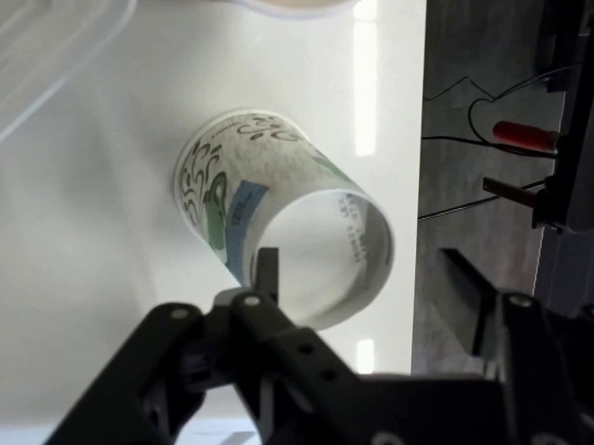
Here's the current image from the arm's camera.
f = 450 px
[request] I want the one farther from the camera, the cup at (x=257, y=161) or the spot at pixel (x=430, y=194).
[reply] spot at pixel (x=430, y=194)
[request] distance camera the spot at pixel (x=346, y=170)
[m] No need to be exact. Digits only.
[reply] 0.29
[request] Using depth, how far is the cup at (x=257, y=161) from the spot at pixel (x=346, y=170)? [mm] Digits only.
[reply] 107
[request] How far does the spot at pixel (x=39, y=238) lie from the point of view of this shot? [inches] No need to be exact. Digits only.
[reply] 9
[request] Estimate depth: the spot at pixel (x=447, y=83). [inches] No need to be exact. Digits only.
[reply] 48
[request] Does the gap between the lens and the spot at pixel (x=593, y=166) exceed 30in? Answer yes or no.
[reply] no
